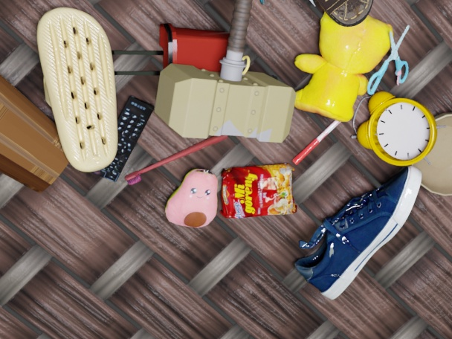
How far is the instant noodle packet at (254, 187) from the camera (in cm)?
119.5
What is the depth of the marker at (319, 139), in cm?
119.8
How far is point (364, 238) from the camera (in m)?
1.130
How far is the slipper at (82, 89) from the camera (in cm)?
108.7
